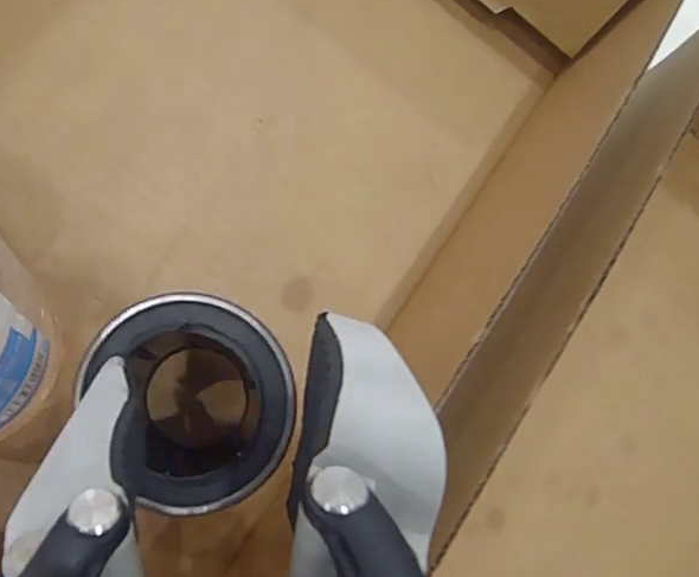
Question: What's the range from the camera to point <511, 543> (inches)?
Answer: About 8.5 in.

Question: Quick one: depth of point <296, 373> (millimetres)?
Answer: About 202 mm from the camera.

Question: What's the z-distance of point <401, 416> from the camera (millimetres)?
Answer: That's 102 mm.

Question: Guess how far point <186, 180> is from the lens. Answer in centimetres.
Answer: Close to 20.6 cm.

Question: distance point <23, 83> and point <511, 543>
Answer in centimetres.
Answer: ~24.6 cm

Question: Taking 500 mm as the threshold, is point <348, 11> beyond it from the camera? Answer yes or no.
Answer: no

